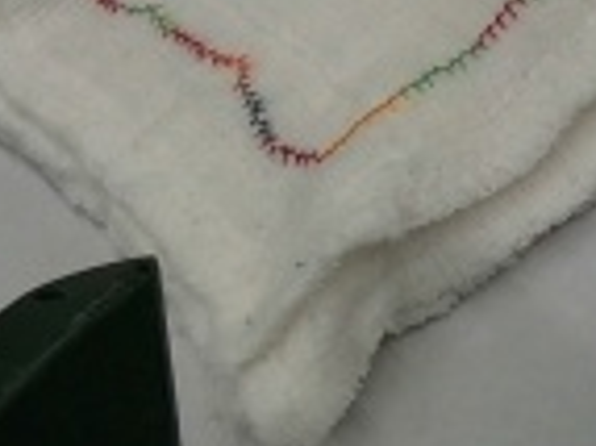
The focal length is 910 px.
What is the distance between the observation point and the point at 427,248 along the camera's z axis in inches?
5.62

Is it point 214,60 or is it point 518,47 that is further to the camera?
point 214,60

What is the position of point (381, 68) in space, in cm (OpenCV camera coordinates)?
(1.5, -2.7, 16.0)

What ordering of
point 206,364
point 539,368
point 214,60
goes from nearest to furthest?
point 539,368 → point 206,364 → point 214,60

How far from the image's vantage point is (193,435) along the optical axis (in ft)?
0.502

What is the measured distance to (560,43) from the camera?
5.91 inches

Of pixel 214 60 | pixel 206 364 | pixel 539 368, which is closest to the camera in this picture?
pixel 539 368

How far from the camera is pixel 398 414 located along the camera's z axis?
141 mm

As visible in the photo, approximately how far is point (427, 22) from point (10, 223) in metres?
0.092

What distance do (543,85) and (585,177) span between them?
1.7cm

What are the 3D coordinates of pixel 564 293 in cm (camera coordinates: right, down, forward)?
(4.3, 1.2, 14.1)

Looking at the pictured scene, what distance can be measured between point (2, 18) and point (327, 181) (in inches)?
3.59

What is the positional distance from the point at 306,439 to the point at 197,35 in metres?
0.087

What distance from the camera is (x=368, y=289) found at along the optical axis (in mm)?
143

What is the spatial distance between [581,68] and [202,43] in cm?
7.5

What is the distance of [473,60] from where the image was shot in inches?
6.06

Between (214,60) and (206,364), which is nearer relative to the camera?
(206,364)

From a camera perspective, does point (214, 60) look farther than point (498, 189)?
Yes

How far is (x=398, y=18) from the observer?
166mm

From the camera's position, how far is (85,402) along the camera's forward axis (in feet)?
0.266

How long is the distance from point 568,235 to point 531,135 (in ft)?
0.060

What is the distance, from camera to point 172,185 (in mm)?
169

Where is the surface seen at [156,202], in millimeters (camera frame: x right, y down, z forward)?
(-23, -4, 169)
